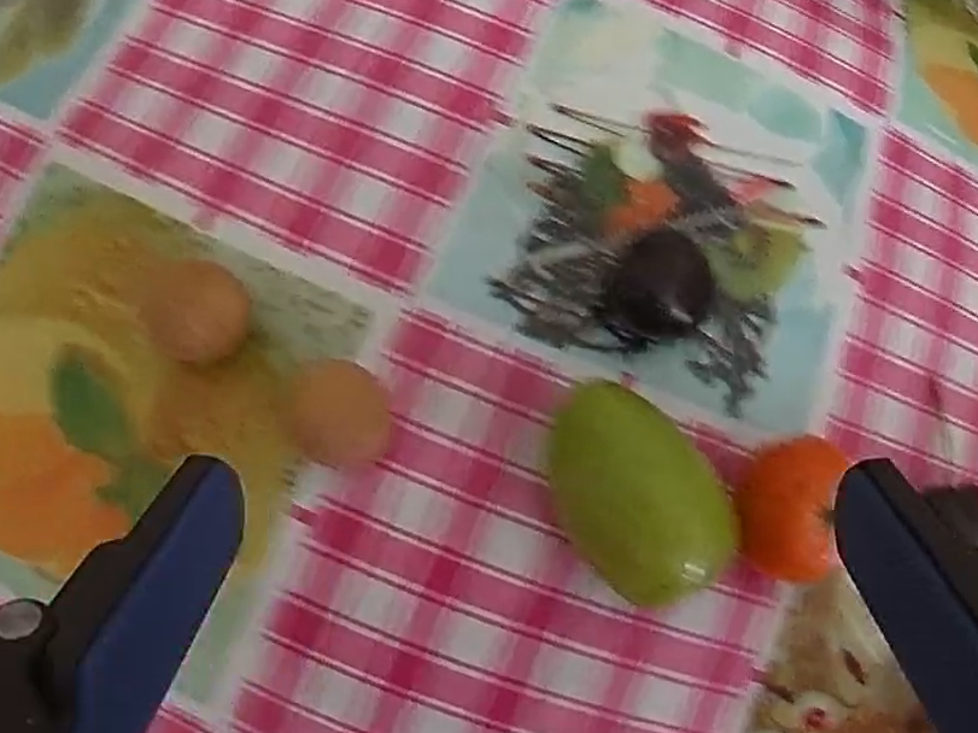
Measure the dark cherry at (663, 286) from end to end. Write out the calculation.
True span ≈ 3.2 cm
Opposite edges: (614, 336), (701, 249)
Apparent span = √((701 - 614)² + (336 - 249)²) = 123 px
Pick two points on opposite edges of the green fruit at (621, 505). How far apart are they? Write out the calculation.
True span ≈ 3.6 cm
Opposite edges: (576, 549), (690, 440)
Apparent span = √((690 - 576)² + (549 - 440)²) = 158 px
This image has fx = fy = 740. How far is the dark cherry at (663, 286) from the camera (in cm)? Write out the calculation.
Distance from the camera = focal length × true span / apparent span = 740 × 3.2 / 123 = 19.3 cm
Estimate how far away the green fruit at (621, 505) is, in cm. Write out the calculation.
Distance from the camera = focal length × true span / apparent span = 740 × 3.6 / 158 = 16.9 cm
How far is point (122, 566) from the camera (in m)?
0.074
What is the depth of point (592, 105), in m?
0.224
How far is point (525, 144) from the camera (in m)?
0.216
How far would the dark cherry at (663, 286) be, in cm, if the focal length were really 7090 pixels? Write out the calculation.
Distance from the camera = focal length × true span / apparent span = 7090 × 3.2 / 123 = 184.5 cm
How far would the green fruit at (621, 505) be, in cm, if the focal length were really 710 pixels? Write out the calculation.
Distance from the camera = focal length × true span / apparent span = 710 × 3.6 / 158 = 16.2 cm
